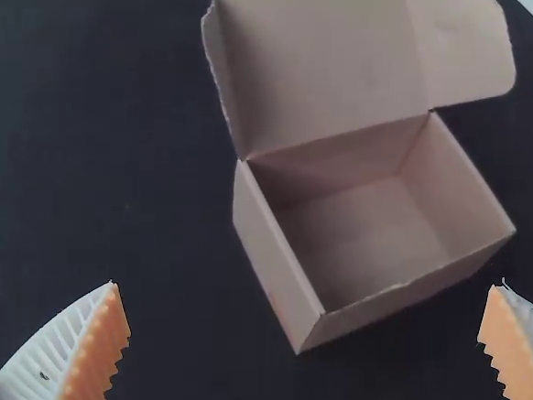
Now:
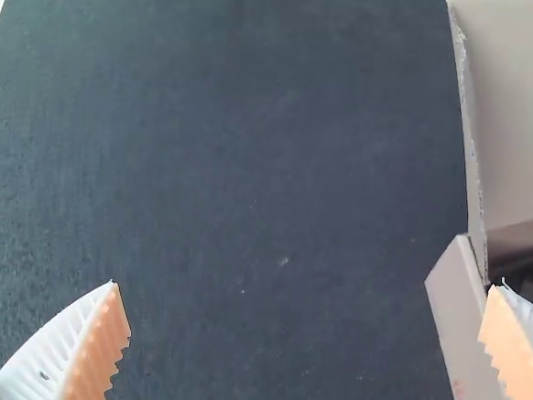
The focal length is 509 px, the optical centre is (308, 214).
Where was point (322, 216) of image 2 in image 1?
[152, 174]
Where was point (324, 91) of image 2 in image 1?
[153, 87]
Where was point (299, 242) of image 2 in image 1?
[135, 193]
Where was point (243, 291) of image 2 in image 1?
[95, 233]
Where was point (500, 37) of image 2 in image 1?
[263, 5]
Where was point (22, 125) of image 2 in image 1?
out of view
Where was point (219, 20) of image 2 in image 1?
[76, 44]
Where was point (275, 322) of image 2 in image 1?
[120, 253]
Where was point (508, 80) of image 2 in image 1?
[271, 33]
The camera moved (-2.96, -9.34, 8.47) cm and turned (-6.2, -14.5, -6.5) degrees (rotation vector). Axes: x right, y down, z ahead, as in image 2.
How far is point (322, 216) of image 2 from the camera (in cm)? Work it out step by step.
Match in image 1: (152, 174)
Lens distortion: too large to triangulate
Estimated depth ≈ 35.7 cm
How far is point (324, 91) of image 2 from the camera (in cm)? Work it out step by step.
Match in image 1: (153, 87)
Lens distortion: too large to triangulate
Estimated depth ≈ 40.4 cm
